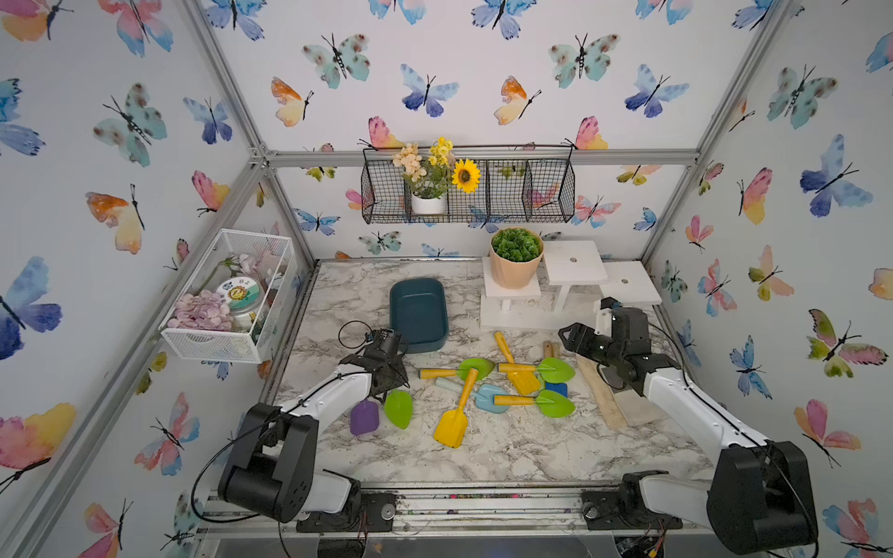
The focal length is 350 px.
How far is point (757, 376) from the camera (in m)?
0.79
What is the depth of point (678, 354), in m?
1.03
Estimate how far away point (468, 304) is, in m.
1.12
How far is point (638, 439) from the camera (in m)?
0.85
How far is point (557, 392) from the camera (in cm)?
91.7
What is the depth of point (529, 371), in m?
0.95
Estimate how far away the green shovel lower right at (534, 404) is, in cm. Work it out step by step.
Edge pixels: (494, 404), (573, 404)
True size ~ 20.9 cm
Size in pixels = 573 - 494 = 79 px
Distance = focal length * true size / size in pixels = 350 * 20.9 / 79 = 92.6 cm
